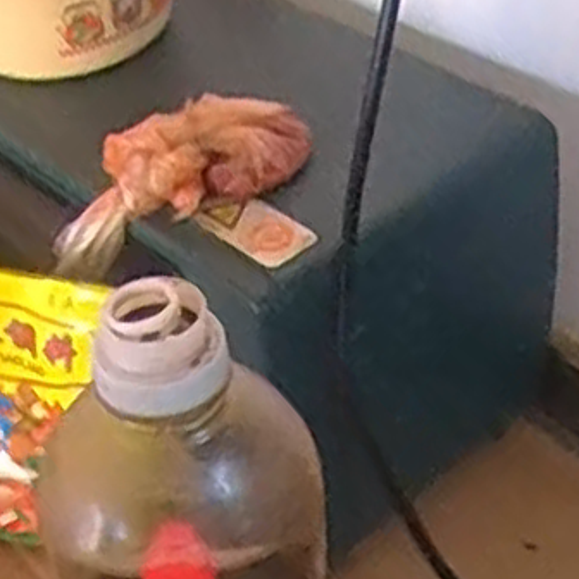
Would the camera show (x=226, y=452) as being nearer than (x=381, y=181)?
Yes

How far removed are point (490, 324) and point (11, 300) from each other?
24.5cm

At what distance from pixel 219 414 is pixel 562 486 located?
0.41m

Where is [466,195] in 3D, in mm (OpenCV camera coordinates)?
(82, -43, 535)

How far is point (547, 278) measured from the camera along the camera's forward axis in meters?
0.62

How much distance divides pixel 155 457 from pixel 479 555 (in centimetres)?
36.5

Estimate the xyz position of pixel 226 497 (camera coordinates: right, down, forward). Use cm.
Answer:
(-1.7, 5.5, 30.1)

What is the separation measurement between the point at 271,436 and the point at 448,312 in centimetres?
27.9

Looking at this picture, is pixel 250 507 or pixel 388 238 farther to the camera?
pixel 388 238

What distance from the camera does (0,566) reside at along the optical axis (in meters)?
0.63

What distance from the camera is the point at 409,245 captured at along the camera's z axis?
51.9cm

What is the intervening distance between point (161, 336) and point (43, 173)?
1.467ft

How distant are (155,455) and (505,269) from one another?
1.087ft

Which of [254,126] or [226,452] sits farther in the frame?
[254,126]

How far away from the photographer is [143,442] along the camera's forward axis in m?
0.29

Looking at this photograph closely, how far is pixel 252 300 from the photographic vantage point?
19.45 inches

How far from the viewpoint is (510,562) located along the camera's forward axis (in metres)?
0.62

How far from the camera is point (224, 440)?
296 millimetres

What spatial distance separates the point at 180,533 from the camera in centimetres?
30.3

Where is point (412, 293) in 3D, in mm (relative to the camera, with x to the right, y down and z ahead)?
(57, 2, 535)

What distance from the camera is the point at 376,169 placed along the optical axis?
549 millimetres
